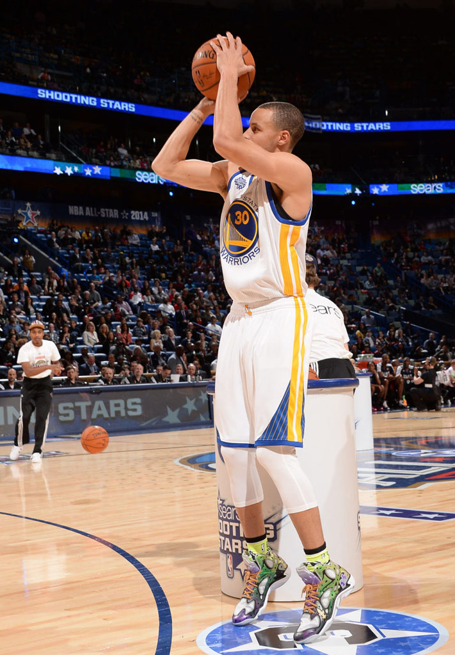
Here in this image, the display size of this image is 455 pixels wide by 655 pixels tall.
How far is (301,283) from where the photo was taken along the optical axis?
3416mm

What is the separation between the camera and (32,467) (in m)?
9.81

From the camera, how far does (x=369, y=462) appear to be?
29.5 feet

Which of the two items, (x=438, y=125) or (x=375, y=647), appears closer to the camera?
(x=375, y=647)

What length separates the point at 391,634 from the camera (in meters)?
3.00

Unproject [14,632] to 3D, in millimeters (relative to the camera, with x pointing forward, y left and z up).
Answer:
(3225, 893, -1280)

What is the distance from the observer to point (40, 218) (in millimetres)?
28250

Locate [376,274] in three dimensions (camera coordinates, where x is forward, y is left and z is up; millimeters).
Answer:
(32125, -6222, 2203)

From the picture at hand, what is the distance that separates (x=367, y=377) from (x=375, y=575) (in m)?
6.28

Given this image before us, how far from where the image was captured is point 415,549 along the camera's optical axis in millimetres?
4535

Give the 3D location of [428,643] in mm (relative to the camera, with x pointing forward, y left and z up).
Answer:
(2891, -755, -1186)

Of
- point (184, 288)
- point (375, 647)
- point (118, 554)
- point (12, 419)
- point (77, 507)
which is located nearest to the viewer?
point (375, 647)

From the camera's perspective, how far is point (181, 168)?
377 cm

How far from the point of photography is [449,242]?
34719mm

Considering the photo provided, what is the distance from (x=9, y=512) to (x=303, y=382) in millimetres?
4020

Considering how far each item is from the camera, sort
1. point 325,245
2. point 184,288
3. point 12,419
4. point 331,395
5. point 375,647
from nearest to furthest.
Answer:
point 375,647
point 331,395
point 12,419
point 184,288
point 325,245

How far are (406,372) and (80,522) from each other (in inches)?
617

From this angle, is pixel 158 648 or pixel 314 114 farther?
pixel 314 114

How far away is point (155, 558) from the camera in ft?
15.1

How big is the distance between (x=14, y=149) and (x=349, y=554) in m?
23.7

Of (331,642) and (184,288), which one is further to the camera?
(184,288)

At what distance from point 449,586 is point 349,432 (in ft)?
2.84

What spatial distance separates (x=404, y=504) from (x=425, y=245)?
30.8m
